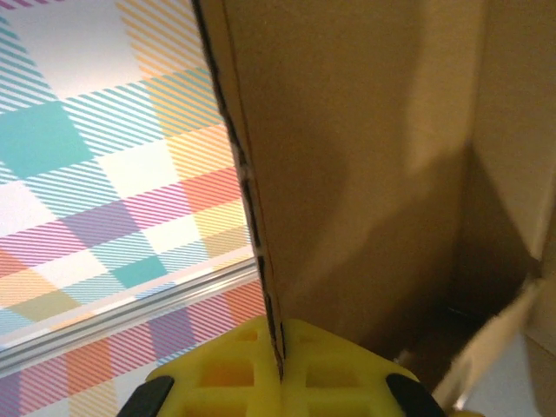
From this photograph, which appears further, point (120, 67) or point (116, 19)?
point (120, 67)

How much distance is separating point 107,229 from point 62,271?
124 mm

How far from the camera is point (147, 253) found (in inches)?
24.41

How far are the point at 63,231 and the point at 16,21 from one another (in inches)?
11.77

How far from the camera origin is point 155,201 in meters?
0.53

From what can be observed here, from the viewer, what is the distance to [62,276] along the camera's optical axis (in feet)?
1.89

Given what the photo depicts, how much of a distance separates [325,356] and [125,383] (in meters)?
0.75

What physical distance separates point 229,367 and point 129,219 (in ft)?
1.67

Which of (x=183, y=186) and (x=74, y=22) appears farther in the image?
(x=183, y=186)

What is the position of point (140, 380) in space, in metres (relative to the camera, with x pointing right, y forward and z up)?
(-0.269, 0.682, -0.345)

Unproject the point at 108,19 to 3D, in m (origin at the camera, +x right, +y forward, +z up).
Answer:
(-0.152, 0.309, 0.174)

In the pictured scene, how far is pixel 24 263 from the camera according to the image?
0.52 meters

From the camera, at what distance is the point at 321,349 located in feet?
0.24

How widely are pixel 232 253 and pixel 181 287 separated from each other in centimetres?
14.3

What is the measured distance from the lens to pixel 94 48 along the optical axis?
32.4cm

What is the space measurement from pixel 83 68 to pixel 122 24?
0.06m

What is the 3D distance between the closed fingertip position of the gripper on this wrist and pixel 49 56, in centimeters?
35.5

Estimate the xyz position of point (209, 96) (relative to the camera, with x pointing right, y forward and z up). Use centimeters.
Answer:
(-7.8, 41.3, 13.7)

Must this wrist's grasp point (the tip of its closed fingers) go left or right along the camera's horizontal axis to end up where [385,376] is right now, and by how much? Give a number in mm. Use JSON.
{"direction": "right", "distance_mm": 19}

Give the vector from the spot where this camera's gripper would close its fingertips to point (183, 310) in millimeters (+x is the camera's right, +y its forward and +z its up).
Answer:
(-204, 670, -191)

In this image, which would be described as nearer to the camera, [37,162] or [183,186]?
[37,162]

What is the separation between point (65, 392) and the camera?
671 millimetres

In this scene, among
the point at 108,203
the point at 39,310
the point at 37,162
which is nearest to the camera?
the point at 37,162

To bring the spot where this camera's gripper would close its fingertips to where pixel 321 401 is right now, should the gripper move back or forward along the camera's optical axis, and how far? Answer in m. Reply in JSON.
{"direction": "back", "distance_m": 0.034}

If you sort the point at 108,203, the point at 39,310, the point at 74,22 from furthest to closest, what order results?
the point at 39,310
the point at 108,203
the point at 74,22

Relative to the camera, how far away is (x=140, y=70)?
1.175 feet

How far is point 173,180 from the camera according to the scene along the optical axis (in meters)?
0.50
